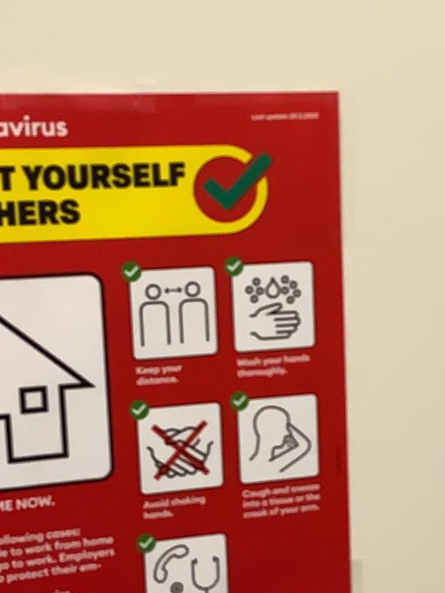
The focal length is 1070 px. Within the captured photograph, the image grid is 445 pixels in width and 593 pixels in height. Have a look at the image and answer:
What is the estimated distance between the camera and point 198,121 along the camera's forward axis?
653 millimetres

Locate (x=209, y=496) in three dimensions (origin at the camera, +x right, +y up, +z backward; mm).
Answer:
(-8, -126, -671)

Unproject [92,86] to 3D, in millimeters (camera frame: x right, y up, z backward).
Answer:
(-76, 123, -637)

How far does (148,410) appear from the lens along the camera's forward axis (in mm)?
659

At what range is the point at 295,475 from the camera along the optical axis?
679mm

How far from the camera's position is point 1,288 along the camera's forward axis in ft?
2.08

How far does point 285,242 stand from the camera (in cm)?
67

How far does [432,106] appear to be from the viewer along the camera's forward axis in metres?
0.68

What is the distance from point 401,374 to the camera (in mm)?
693

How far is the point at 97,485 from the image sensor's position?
653mm

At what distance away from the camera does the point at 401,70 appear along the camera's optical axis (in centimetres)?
68
